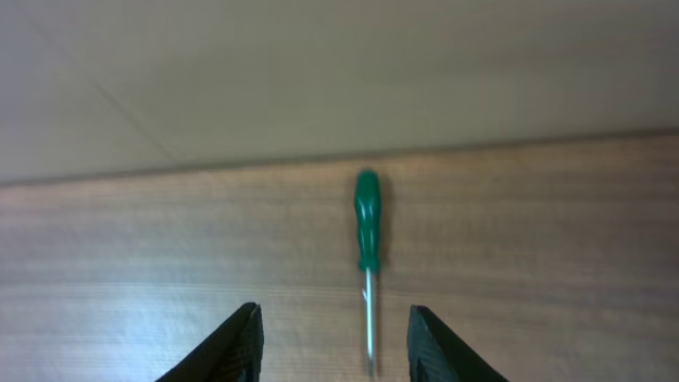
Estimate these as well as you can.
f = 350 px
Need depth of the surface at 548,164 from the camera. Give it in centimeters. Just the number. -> 26.0
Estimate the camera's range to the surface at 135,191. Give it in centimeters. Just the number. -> 30.9
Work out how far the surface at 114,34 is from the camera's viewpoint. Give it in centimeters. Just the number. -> 18.7
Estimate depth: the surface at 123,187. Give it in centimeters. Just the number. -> 31.3
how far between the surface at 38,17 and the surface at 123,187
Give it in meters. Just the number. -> 0.165
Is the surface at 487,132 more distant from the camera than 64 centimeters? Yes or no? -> no
